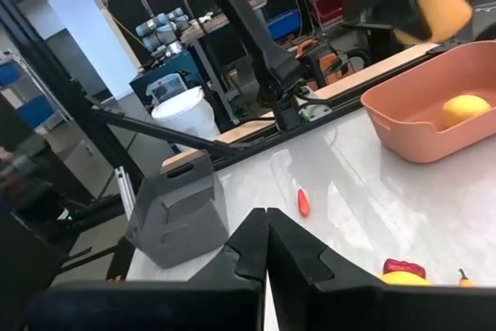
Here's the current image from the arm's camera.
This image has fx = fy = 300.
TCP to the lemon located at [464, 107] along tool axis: 0.302 m.
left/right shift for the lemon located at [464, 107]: Right 0.290 m.
